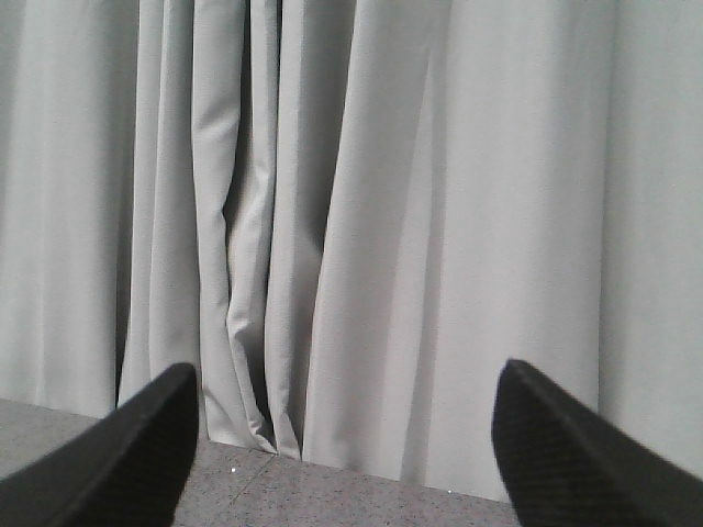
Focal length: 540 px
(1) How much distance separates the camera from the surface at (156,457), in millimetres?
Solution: Depth: 87 millimetres.
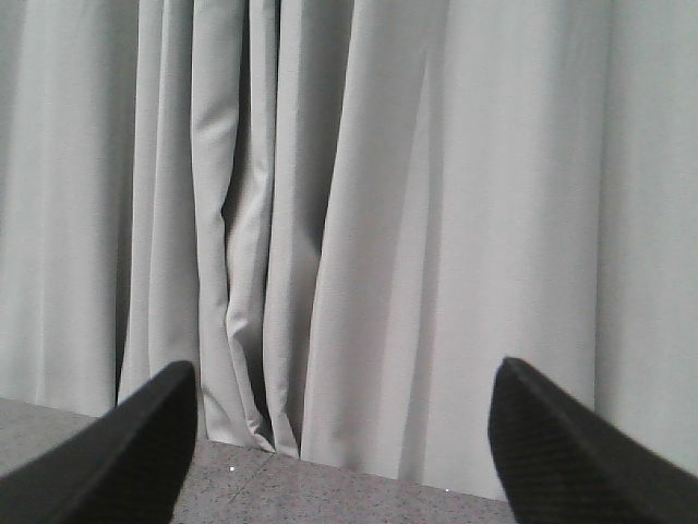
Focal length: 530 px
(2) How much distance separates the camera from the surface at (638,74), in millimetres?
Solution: Depth: 505 millimetres.
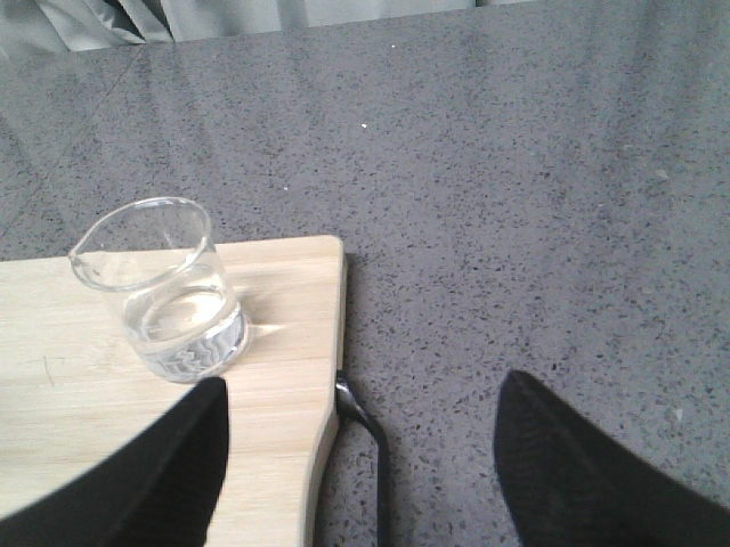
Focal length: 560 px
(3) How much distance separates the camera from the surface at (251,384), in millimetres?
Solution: Depth: 220 millimetres.
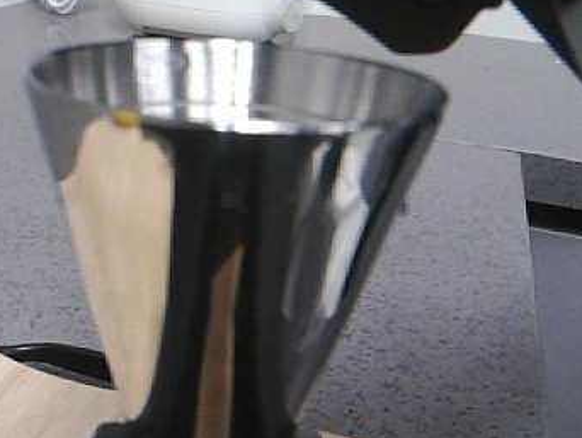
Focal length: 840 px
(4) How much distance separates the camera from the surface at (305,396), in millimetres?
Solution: Depth: 98 millimetres.
